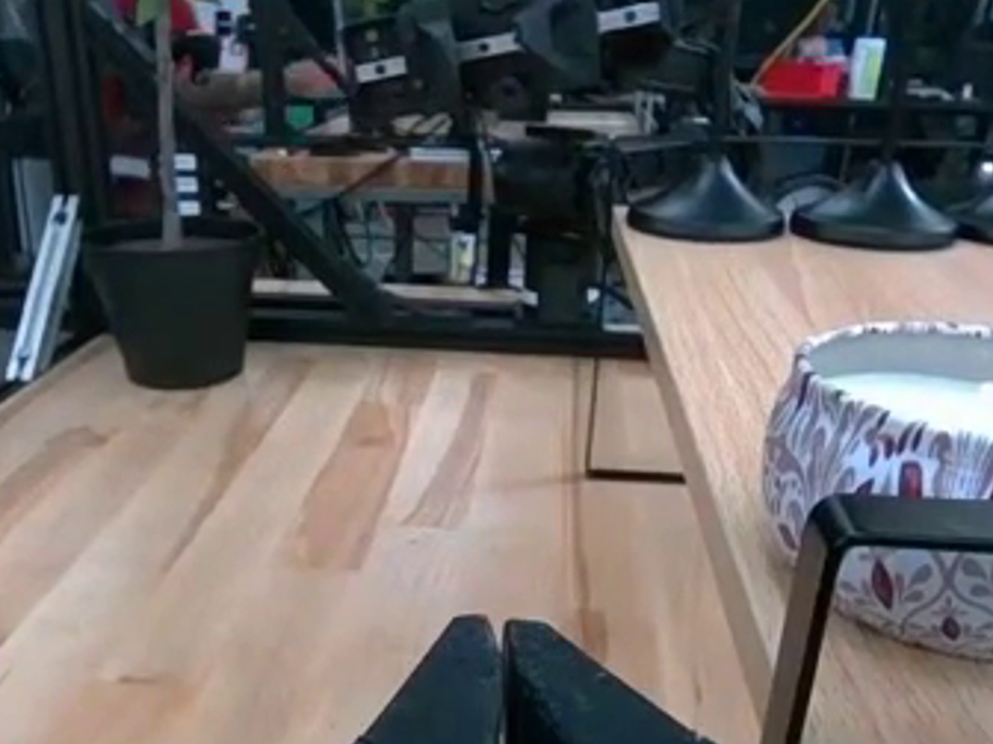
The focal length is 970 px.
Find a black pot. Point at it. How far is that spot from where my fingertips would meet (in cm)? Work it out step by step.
Where the fingertips would meet: at (520, 674), depth ≈ 10.9 cm
Black pot: at (172, 290), depth ≈ 61.1 cm
Forward = object depth - fingertip depth = 61.1 - 10.9 = 50.2 cm
Right of the fingertips ≈ -17.1 cm
Down from the fingertips ≈ -15.7 cm
Straight-line distance = sqrt(forward^2 + right^2 + down^2) = sqrt(50.2^2 + (-17.1)^2 + (-15.7)^2) = 55.3 cm
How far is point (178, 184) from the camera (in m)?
0.667
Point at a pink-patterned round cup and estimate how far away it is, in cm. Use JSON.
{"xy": [973, 388], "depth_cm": 15.9}
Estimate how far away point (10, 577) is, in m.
0.438
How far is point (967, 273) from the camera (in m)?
0.363
